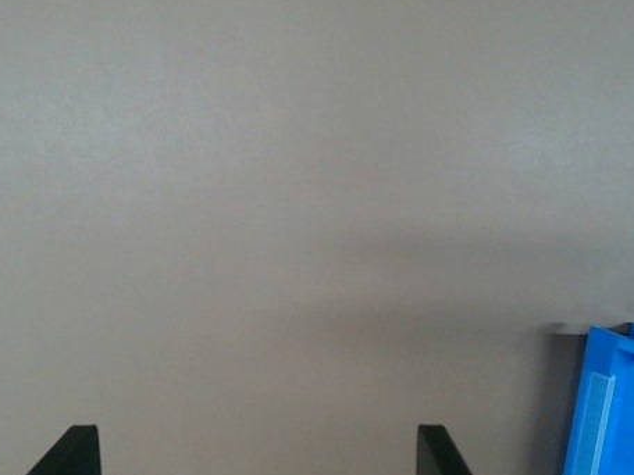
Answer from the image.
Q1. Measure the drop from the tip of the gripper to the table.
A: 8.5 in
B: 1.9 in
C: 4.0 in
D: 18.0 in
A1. D

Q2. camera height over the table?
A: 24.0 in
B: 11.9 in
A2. A

